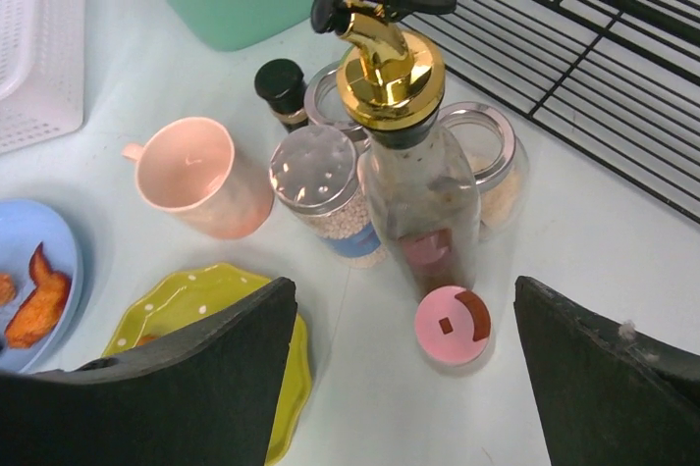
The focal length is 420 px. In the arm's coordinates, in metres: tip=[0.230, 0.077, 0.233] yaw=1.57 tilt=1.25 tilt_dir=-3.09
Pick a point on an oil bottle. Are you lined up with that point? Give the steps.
Oil bottle: pixel (415, 172)
Where the gripper would land if lowered straight down: (433, 331)
Offset right in the image: about 0.004 m
Offset up in the image: about 0.047 m
Image right, in the arm's axes = (cos(yaw), sin(yaw)) = (cos(1.57), sin(1.57)) = (0.001, 1.000)
Image up, in the arm's axes = (-sin(yaw), cos(yaw)) = (-1.000, 0.001)
Move = offset right * image right + offset up * image up = 0.004 * (0.001, 1.000) + 0.047 * (-1.000, 0.001) = (-0.047, 0.004) m
Goal = tip + move = (0.230, 0.077) + (-0.047, 0.004) = (0.183, 0.081) m
Distance to move = sqrt((-0.047)^2 + 0.004^2) = 0.047 m
Lined up (within 0.02 m)? 0.047 >= 0.02, so no
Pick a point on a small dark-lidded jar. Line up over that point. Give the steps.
Small dark-lidded jar: pixel (279, 77)
Where the gripper would land if lowered straight down: (433, 331)
Offset right in the image: about -0.120 m
Offset up in the image: about 0.202 m
Image right, in the arm's axes = (cos(yaw), sin(yaw)) = (cos(1.57), sin(1.57)) = (0.001, 1.000)
Image up, in the arm's axes = (-sin(yaw), cos(yaw)) = (-1.000, 0.001)
Move = offset right * image right + offset up * image up = -0.120 * (0.001, 1.000) + 0.202 * (-1.000, 0.001) = (-0.202, -0.120) m
Goal = tip + move = (0.230, 0.077) + (-0.202, -0.120) = (0.028, -0.043) m
Distance to move = sqrt((-0.202)^2 + (-0.120)^2) = 0.235 m
Lined up before moving (within 0.02 m)? 0.235 >= 0.02, so no
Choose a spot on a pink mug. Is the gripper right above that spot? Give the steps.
Pink mug: pixel (230, 196)
Where the gripper would land if lowered straight down: (433, 331)
Offset right in the image: about -0.170 m
Offset up in the image: about 0.117 m
Image right, in the arm's axes = (cos(yaw), sin(yaw)) = (cos(1.57), sin(1.57)) = (0.001, 1.000)
Image up, in the arm's axes = (-sin(yaw), cos(yaw)) = (-1.000, 0.001)
Move = offset right * image right + offset up * image up = -0.170 * (0.001, 1.000) + 0.117 * (-1.000, 0.001) = (-0.117, -0.170) m
Goal = tip + move = (0.230, 0.077) + (-0.117, -0.170) = (0.113, -0.093) m
Distance to move = sqrt((-0.117)^2 + (-0.170)^2) = 0.206 m
Lined up (within 0.02 m)? 0.206 >= 0.02, so no
